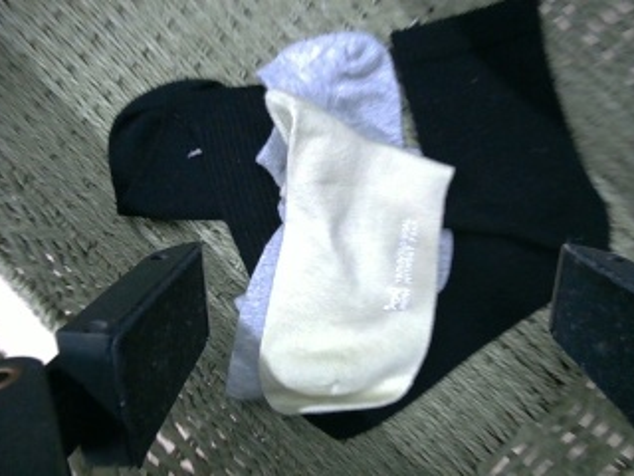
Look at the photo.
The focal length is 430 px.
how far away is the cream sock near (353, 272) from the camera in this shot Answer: Around 19.1 centimeters
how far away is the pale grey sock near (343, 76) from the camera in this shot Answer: Around 20.7 centimeters
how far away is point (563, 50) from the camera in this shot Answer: Around 20.9 centimeters
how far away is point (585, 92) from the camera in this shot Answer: Around 20.8 centimeters
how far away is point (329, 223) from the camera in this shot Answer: Around 18.5 centimeters
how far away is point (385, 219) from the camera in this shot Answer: Around 19.1 centimeters
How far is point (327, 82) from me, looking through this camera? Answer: Around 20.5 centimeters
